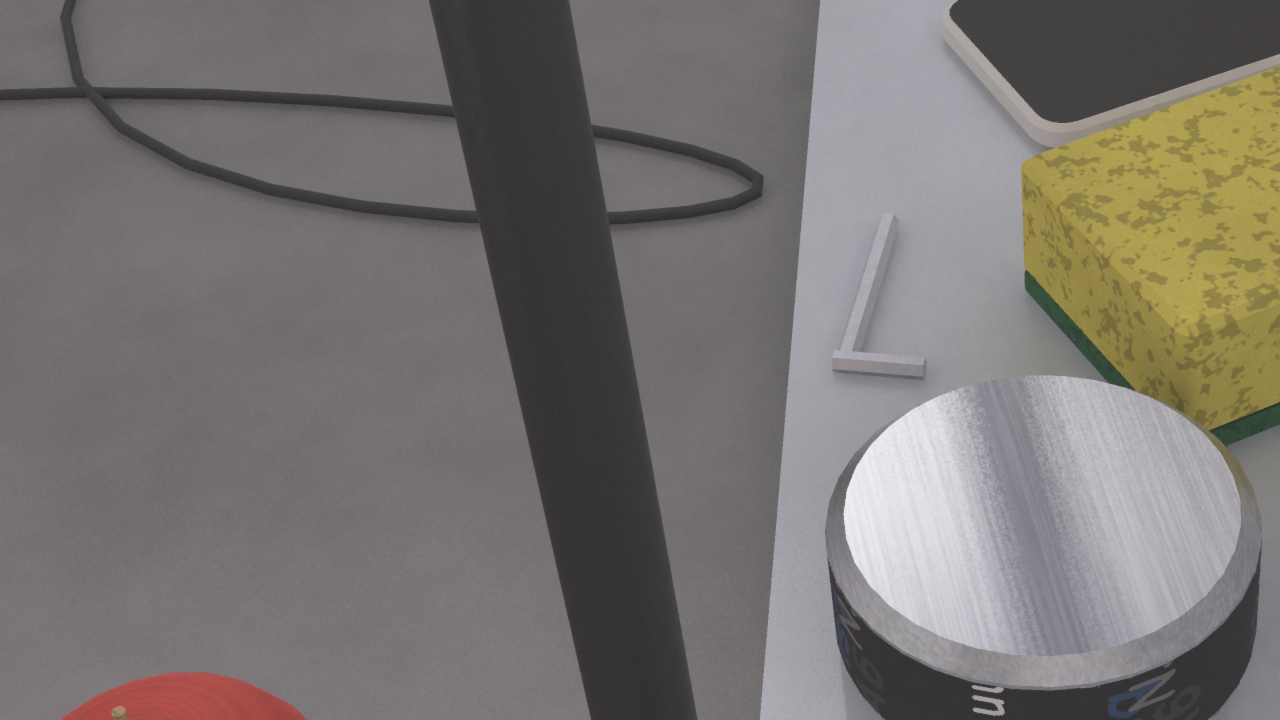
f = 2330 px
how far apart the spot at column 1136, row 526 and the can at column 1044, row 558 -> 2.0 centimeters
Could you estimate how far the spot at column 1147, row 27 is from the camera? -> 62.1 centimeters
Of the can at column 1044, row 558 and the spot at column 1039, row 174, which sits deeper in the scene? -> The spot at column 1039, row 174
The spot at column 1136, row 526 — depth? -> 45.2 centimeters
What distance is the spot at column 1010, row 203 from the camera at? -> 58.7 centimeters
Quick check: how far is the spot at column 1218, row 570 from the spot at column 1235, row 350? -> 7.0 centimeters
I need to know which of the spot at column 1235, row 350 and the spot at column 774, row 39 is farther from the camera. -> The spot at column 774, row 39
